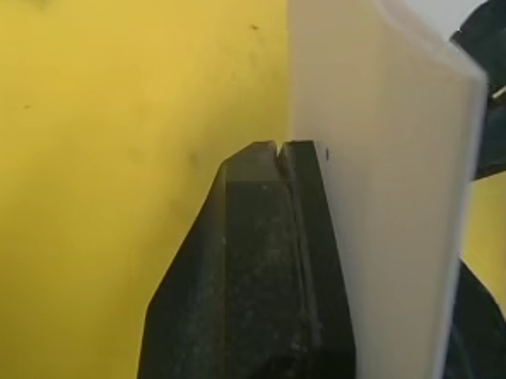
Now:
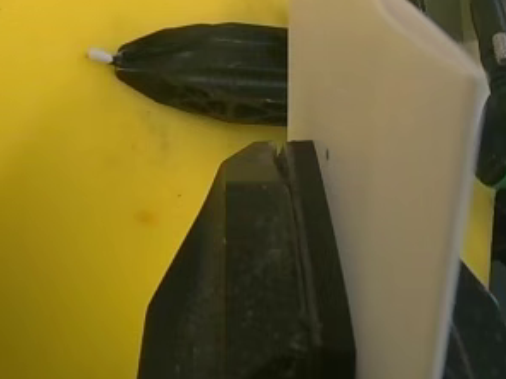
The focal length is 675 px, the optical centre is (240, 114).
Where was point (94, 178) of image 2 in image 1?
[122, 268]
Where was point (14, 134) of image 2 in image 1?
[46, 229]
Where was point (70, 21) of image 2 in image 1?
[96, 114]
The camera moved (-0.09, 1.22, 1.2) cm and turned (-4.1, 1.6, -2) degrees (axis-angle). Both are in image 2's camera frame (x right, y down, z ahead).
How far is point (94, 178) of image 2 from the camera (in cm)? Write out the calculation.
Same point in image 1: (122, 268)
Lens distortion: small
With the camera's turn undone = (122, 268) rotated by (4.1, -1.6, 2) degrees = (100, 214)
Parallax in y = 214 − 178 = 36 px
Pixels from centre = 214 − 114 = 100 px
Depth = (focal length × move down − pixels from centre × move ahead) ÷ parallax = (675 × 1.22 − 100 × 1.2) ÷ 36 = (823.5 − 120) ÷ 36 = 703.5 ÷ 36 = 19.5 cm
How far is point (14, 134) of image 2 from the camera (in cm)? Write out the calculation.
Same point in image 1: (46, 229)
Lens distortion: small
With the camera's turn undone = (46, 229) rotated by (4.1, -1.6, 2) degrees = (24, 173)
Parallax in y = 173 − 134 = 39 px
Pixels from centre = 173 − 114 = 59 px
Depth = (focal length × move down − pixels from centre × move ahead) ÷ parallax = (675 × 1.22 − 59 × 1.2) ÷ 39 = (823.5 − 70.8) ÷ 39 = 752.7 ÷ 39 = 19.3 cm
